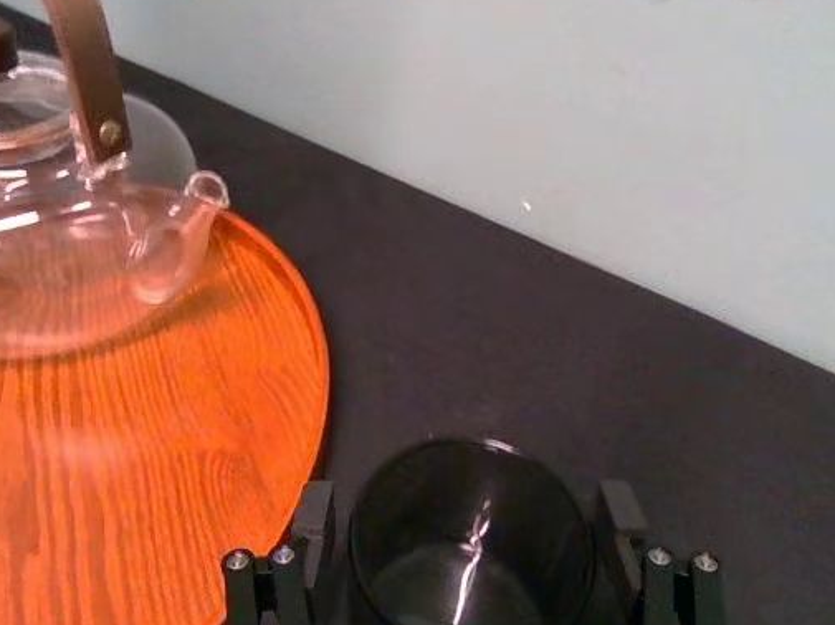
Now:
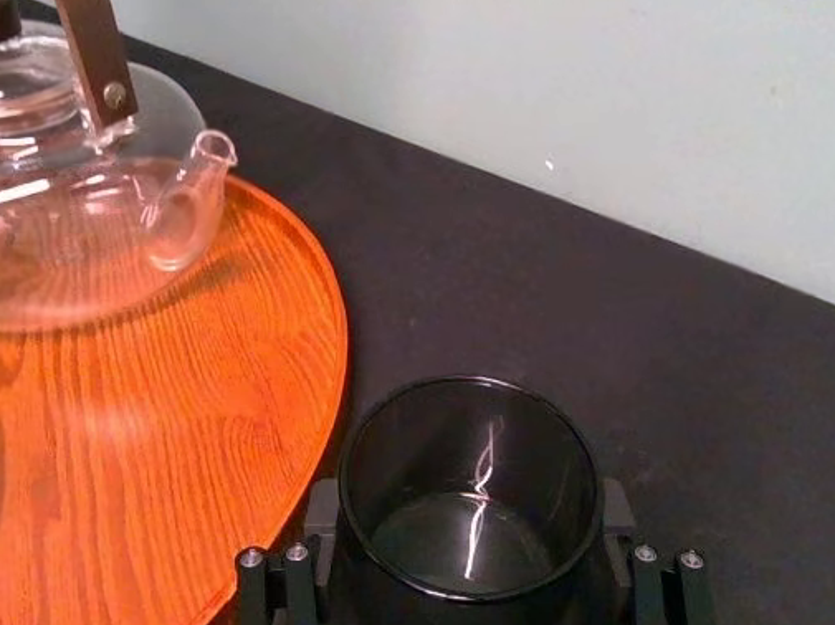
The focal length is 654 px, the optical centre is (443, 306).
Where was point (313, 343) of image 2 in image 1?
[294, 378]
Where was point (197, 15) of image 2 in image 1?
[184, 38]
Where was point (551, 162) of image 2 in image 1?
[528, 204]
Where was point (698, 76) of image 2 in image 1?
[671, 133]
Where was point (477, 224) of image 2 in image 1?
[455, 261]
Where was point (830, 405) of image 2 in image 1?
[786, 453]
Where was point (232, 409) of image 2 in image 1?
[213, 443]
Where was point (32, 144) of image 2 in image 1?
[23, 176]
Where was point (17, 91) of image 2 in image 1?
[11, 124]
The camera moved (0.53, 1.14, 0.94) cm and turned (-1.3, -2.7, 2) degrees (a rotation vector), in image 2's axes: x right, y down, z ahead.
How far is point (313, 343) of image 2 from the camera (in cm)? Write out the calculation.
Match in image 1: (294, 378)
Lens distortion: small
With the camera's turn undone = (294, 378) rotated by (1.3, 2.7, -2) degrees = (329, 367)
Parallax in y = 367 - 343 = 24 px
Pixels from centre = 367 - 306 = 61 px
Depth = (focal length · move down - pixels from centre · move ahead) / parallax = (654 · 1.14 - 61 · 0.94) / 24 = (745.56 - 57.34) / 24 = 688.22 / 24 = 28.7 cm
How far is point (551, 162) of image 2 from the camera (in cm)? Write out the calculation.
Match in image 1: (528, 204)
Lens distortion: small
With the camera's turn undone = (528, 204) rotated by (1.3, 2.7, -2) degrees = (556, 184)
Parallax in y = 184 - 162 = 22 px
Pixels from centre = 184 - 306 = -122 px
Depth = (focal length · move down - pixels from centre · move ahead) / parallax = (654 · 1.14 - (-122) · 0.94) / 22 = (745.56 - (-114.68)) / 22 = 860.24 / 22 = 39.1 cm
